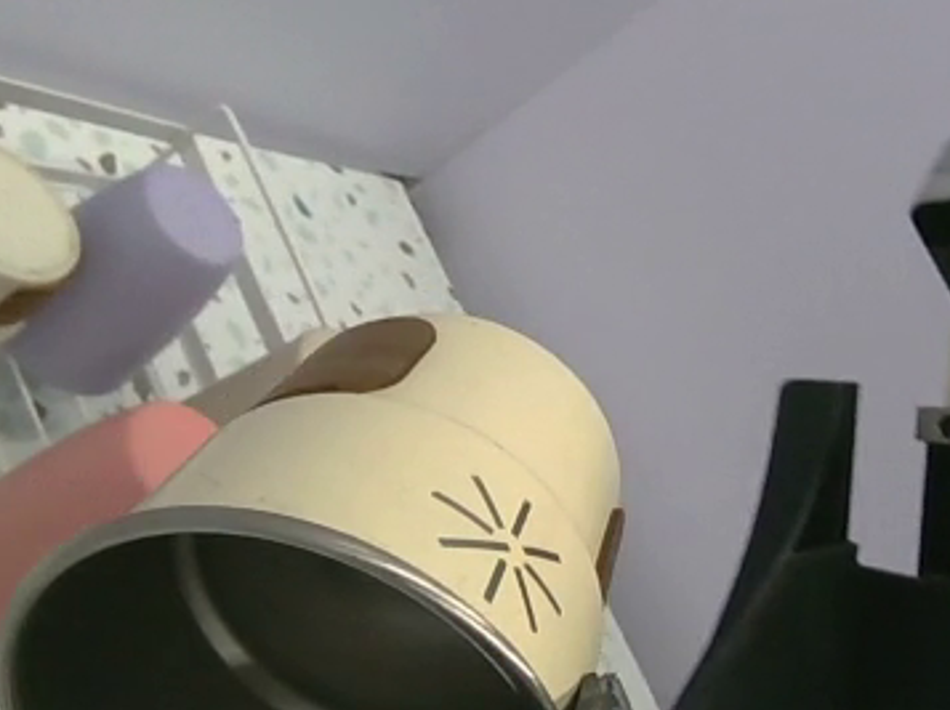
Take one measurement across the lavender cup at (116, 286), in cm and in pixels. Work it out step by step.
True size ≈ 12.6 cm
Endpoints: (38, 379), (208, 178)
Apparent size = √((208 - 38)² + (379 - 178)²) = 263 px
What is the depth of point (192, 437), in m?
0.405
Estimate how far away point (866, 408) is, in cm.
88.2
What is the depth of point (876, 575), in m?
0.279
